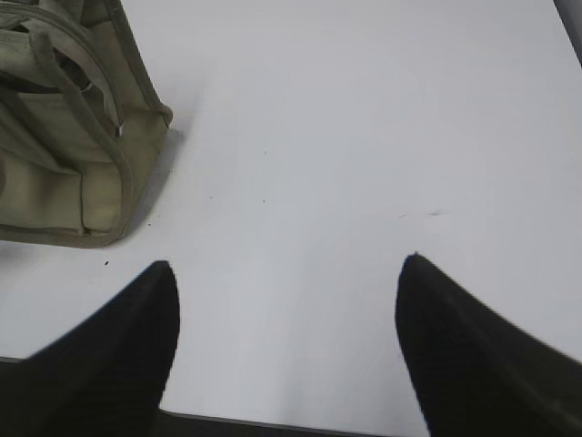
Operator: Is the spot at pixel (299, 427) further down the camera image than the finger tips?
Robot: yes
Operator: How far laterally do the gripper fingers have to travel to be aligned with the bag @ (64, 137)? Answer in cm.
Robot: left: 15.4
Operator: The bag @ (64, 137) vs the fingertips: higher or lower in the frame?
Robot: higher
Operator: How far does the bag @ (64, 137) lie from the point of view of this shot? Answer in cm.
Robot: 31.6
